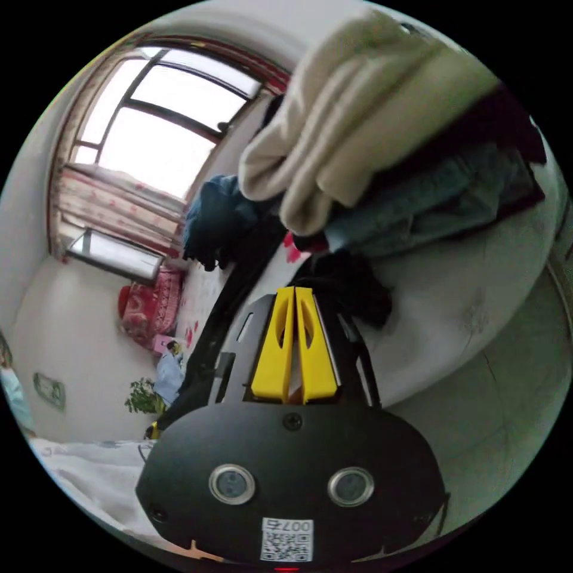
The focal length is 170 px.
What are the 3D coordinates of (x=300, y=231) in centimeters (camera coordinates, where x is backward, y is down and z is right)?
(-23.6, -9.2, 1.9)

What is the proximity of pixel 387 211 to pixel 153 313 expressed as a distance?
90.49 inches

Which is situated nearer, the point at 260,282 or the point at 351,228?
the point at 351,228

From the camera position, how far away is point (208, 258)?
2.431 ft

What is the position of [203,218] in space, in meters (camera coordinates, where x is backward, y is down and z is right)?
(-0.553, -0.284, -0.317)

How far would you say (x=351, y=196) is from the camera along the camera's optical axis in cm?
16.0

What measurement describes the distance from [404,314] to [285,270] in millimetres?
315

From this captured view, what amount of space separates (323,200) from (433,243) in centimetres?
18.6

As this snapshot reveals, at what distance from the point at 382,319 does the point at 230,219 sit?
23.21 inches

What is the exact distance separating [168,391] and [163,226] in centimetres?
185.2

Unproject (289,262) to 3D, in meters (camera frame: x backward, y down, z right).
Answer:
(-0.451, -0.086, 0.004)

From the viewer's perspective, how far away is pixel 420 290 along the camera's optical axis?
0.20 meters

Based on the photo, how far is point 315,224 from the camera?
0.23 meters

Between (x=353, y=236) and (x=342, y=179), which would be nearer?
(x=342, y=179)

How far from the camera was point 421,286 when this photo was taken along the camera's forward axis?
0.658ft

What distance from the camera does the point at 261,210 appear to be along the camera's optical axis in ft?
2.04

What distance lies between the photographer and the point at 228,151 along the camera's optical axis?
4.294ft

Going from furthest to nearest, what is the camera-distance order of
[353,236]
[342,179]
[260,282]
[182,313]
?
[182,313] → [260,282] → [353,236] → [342,179]

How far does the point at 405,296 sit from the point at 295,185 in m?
0.22

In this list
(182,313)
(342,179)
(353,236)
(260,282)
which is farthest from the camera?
(182,313)

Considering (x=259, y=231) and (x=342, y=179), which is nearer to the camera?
(x=342, y=179)

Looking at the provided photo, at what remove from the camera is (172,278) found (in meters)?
2.05

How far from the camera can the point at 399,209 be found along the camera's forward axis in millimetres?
158
